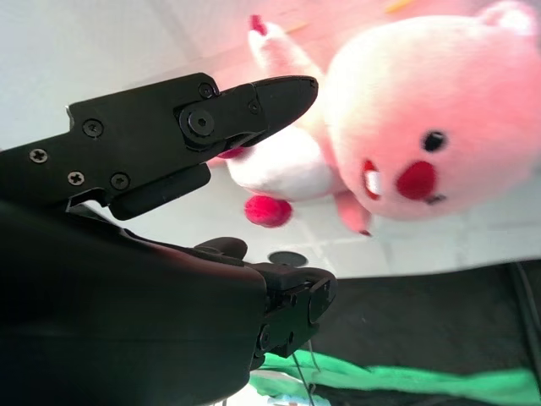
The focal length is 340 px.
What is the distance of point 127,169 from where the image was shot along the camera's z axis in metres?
0.070

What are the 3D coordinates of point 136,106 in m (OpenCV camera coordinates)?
(-0.030, -0.022, 0.074)

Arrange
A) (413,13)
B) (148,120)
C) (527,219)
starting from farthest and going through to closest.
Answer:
(527,219) → (413,13) → (148,120)

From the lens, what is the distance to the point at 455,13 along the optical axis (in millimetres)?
178

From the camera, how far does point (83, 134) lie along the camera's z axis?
0.067 m

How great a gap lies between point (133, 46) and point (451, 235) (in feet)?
1.153

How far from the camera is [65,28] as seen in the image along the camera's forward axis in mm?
209

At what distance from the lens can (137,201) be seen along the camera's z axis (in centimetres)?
7.4

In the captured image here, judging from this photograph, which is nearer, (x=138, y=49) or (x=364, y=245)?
(x=138, y=49)

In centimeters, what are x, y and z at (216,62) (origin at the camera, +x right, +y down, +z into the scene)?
(-3.7, -9.4, 21.9)

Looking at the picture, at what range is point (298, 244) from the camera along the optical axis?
1.355 ft

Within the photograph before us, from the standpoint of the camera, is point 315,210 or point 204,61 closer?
point 204,61

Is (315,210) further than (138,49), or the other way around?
(315,210)

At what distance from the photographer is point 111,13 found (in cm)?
19.9

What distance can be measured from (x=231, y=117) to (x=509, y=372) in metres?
0.755

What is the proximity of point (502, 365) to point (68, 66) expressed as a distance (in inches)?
31.19

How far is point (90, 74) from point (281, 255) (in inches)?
11.66

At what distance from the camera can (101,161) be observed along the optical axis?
6.8 centimetres

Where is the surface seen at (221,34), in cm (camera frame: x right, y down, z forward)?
(-3.2, -10.5, 20.3)

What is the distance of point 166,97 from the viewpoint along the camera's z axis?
0.257 feet

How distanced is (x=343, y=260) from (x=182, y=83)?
15.46 inches

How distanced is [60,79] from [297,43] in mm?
176

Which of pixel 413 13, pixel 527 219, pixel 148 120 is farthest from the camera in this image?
pixel 527 219
